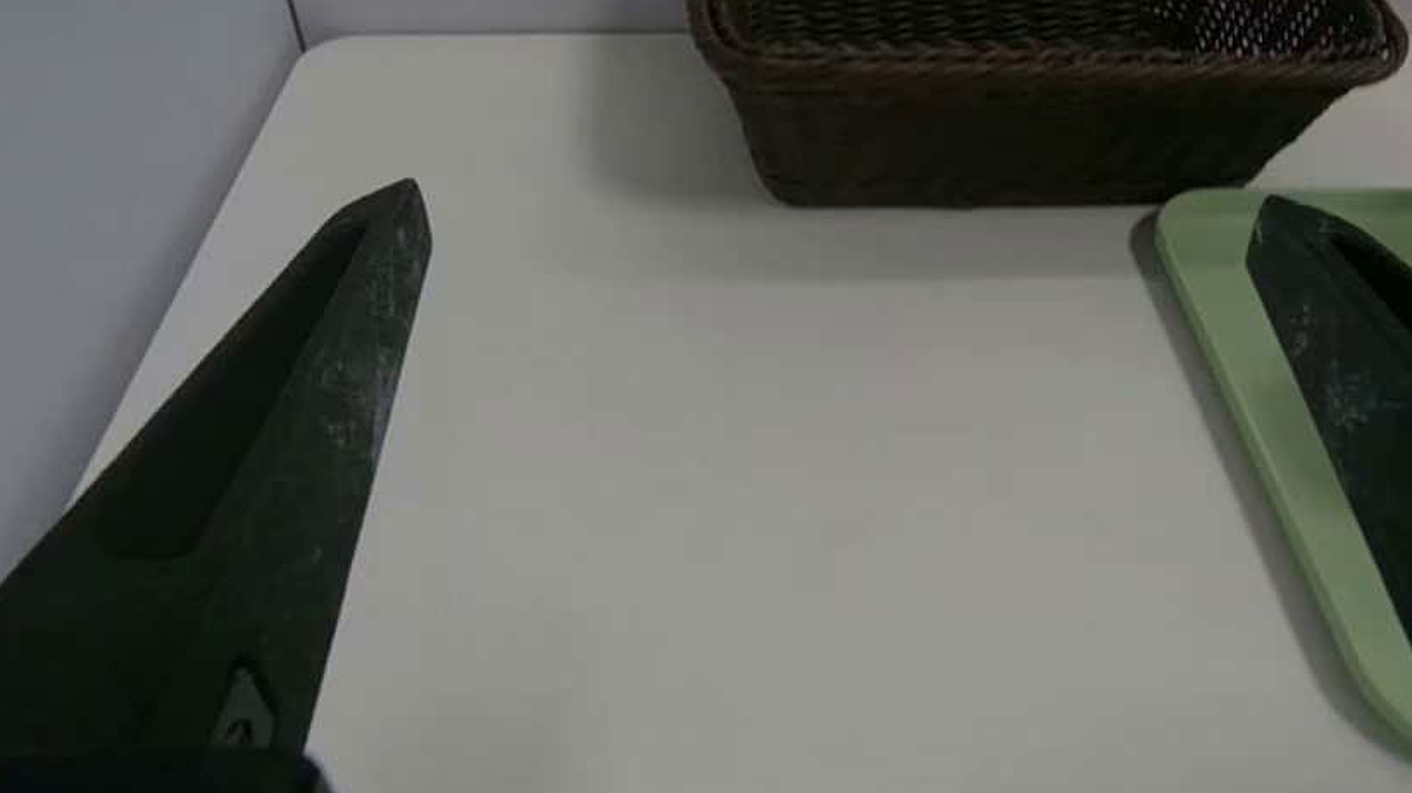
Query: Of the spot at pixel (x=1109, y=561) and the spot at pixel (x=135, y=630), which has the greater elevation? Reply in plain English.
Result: The one that's higher is the spot at pixel (x=135, y=630).
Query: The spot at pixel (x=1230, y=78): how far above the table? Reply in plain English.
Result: Measured up from the table, the spot at pixel (x=1230, y=78) is at 9.4 cm.
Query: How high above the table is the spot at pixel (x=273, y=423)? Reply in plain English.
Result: Relative to the table, the height of the spot at pixel (x=273, y=423) is 26.1 cm.
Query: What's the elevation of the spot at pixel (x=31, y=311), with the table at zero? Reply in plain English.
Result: The spot at pixel (x=31, y=311) is 5.0 cm above the table.
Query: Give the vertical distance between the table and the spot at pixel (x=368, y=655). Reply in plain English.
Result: Measured up from the table, the spot at pixel (x=368, y=655) is at 0.0 cm.
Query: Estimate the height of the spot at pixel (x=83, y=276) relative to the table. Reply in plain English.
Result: Measured up from the table, the spot at pixel (x=83, y=276) is at 3.8 cm.
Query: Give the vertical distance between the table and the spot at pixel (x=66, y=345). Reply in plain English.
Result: Relative to the table, the height of the spot at pixel (x=66, y=345) is 2.5 cm.
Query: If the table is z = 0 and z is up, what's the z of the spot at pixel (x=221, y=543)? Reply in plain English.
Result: Measured up from the table, the spot at pixel (x=221, y=543) is at 26.2 cm.
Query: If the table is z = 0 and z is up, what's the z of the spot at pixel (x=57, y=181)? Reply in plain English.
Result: Measured up from the table, the spot at pixel (x=57, y=181) is at 7.8 cm.
